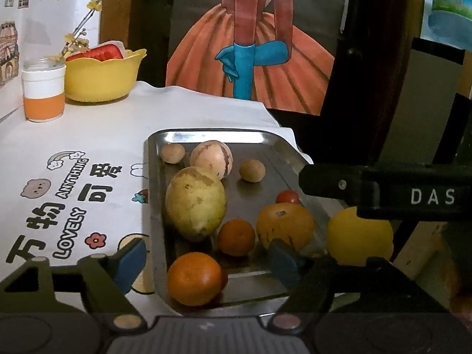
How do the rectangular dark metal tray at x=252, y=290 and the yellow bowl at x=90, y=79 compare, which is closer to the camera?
The rectangular dark metal tray, it seems.
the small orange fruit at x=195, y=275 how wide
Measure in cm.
3.3 centimetres, roughly.
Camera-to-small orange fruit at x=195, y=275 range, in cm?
Looks like 14.6 centimetres.
